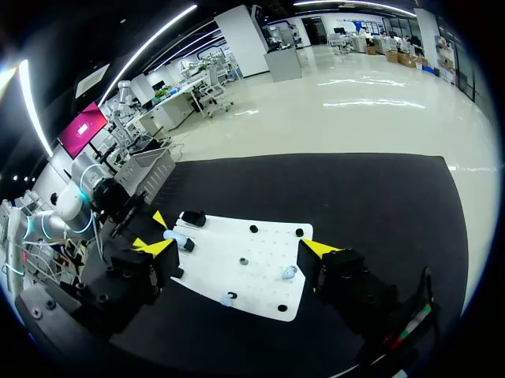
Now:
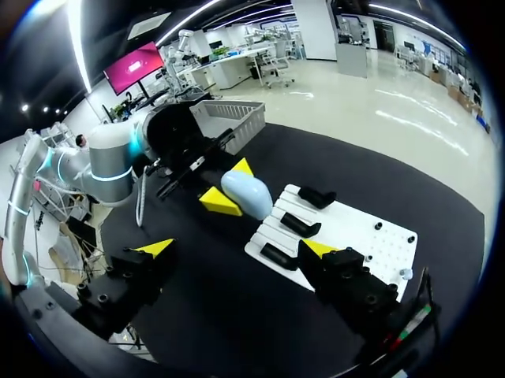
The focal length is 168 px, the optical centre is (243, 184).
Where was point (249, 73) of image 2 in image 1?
[192, 108]
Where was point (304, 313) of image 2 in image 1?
[200, 314]
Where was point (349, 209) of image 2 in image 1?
[226, 219]
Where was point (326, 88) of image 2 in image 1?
[264, 101]
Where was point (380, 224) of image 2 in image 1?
[254, 226]
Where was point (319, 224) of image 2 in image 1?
[190, 240]
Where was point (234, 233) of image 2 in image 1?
hidden
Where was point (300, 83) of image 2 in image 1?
[241, 103]
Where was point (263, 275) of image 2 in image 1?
[169, 285]
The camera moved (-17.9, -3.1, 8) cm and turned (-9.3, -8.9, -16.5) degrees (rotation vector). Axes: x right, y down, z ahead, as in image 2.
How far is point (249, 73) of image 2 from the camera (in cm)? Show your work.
Match in image 1: (192, 108)
Lens distortion: too large to triangulate
Estimated depth ≈ 334.6 cm
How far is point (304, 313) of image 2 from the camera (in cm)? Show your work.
Match in image 1: (200, 314)
Lens distortion: too large to triangulate
Estimated depth ≈ 17.4 cm
